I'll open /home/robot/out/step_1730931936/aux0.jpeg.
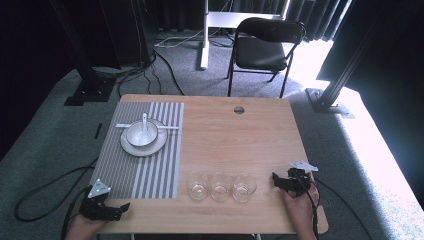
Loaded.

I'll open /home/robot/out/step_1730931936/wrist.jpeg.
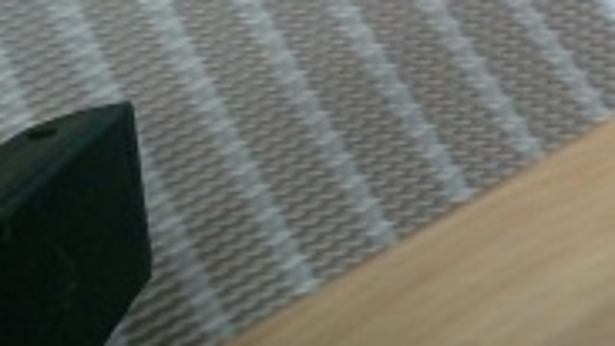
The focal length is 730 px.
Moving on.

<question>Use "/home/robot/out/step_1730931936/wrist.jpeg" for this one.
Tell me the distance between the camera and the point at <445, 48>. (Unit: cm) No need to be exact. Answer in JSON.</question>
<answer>{"result_cm": 11}</answer>
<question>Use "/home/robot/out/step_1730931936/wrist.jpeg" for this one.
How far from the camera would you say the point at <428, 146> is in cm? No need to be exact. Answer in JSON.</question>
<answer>{"result_cm": 11}</answer>
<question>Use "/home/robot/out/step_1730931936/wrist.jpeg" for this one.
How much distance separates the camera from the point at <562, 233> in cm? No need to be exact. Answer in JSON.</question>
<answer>{"result_cm": 10}</answer>
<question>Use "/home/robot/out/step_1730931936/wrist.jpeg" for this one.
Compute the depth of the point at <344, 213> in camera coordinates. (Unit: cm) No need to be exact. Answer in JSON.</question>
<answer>{"result_cm": 11}</answer>
